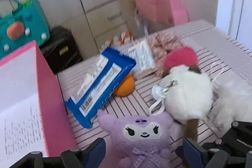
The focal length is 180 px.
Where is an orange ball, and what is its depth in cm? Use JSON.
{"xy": [125, 88], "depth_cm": 28.8}
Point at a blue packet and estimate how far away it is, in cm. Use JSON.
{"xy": [102, 85], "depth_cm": 27.0}
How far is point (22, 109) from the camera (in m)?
0.315
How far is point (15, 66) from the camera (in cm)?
27.2
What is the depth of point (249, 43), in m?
0.787
